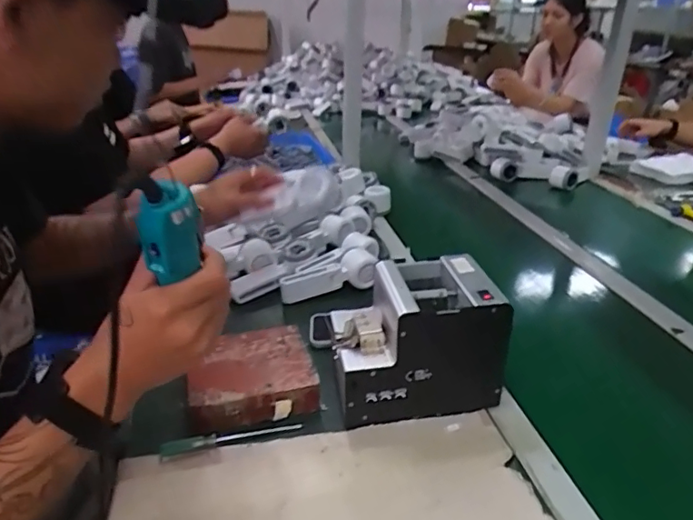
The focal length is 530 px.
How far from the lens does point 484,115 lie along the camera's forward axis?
5.236ft

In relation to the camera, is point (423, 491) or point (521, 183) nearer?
point (423, 491)

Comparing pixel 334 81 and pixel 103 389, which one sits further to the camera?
pixel 334 81

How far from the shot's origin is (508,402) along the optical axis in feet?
2.023

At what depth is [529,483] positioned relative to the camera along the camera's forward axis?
1.704 feet

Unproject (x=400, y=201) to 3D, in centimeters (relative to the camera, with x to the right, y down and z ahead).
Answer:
(17.0, -18.3, 165.3)

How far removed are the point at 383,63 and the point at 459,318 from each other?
181.1cm

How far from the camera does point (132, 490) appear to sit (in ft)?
1.650

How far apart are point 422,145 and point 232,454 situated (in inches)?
45.24

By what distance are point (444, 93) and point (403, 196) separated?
79.0 cm

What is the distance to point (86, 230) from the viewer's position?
2.363 ft

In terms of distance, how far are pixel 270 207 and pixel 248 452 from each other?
0.365 metres

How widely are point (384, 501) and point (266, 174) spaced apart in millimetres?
480

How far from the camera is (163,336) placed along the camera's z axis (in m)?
0.399

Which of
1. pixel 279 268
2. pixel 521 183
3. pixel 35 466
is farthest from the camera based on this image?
pixel 521 183

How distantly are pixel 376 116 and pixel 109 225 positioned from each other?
1.425 m

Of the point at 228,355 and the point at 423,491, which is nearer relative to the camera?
the point at 423,491

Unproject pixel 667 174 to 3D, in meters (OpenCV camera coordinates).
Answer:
(0.809, -0.217, 1.336)

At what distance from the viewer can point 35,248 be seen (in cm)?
71.1

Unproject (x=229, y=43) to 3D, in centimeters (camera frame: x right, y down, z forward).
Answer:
(-47.1, -87.1, 212.9)

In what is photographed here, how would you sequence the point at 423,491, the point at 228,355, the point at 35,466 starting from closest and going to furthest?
the point at 35,466
the point at 423,491
the point at 228,355

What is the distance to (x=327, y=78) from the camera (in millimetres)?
2035

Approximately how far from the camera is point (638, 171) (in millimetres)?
1382
